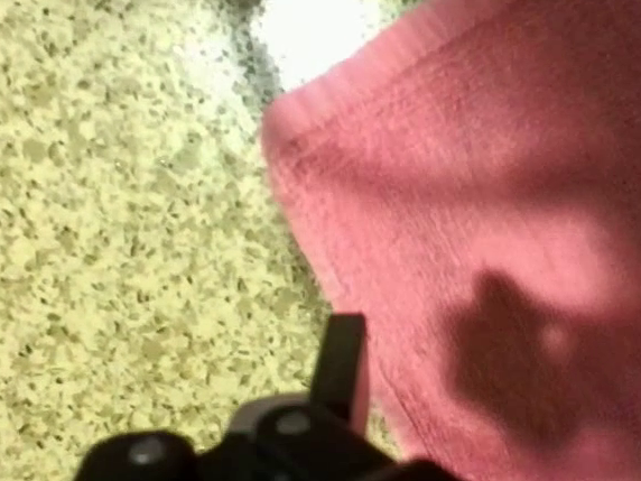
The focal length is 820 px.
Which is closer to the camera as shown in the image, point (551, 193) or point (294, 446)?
point (294, 446)

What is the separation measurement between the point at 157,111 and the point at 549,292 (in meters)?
0.133

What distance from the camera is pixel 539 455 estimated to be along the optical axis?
0.845 feet

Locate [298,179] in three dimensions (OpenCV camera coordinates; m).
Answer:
(-0.006, -0.018, 0.247)

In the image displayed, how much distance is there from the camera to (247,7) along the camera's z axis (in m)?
0.254

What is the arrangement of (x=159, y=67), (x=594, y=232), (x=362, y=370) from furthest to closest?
(x=159, y=67) > (x=594, y=232) > (x=362, y=370)

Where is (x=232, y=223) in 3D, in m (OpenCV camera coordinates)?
(-0.027, -0.005, 0.267)

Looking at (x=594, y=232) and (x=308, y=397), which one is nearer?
(x=308, y=397)

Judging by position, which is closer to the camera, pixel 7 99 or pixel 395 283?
pixel 395 283

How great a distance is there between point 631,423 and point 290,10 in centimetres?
16.6

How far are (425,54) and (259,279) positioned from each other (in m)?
0.088

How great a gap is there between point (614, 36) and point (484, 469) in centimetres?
14.2

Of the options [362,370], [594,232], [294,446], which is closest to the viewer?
[294,446]

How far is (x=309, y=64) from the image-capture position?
0.254 metres

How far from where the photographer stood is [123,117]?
0.878 ft

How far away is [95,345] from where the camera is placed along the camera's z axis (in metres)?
0.283

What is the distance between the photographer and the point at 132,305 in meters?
0.278

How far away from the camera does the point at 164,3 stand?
259 mm

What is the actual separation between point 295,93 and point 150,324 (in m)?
0.090

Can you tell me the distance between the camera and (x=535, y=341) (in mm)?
251

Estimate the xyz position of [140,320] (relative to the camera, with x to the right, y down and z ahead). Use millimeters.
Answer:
(-57, 26, 278)

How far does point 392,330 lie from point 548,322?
0.160 feet

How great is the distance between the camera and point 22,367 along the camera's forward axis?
11.39 inches
